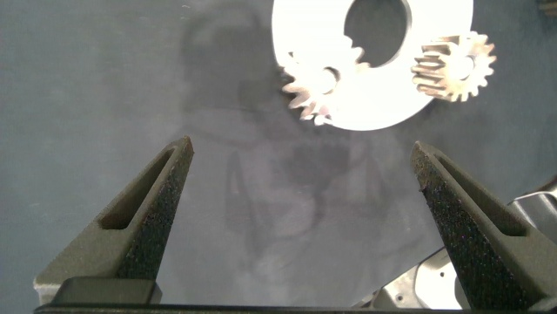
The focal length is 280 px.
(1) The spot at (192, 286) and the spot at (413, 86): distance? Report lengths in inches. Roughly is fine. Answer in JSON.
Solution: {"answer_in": 9}
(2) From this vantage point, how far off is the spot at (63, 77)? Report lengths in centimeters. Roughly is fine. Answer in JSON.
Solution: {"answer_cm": 17}
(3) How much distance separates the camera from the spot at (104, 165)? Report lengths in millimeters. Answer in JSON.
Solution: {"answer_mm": 190}
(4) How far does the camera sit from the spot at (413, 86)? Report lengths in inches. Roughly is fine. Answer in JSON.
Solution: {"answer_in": 8}
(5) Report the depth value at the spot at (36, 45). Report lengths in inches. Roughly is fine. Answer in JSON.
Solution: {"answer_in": 6}
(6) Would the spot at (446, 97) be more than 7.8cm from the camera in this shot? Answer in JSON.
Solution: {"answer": true}
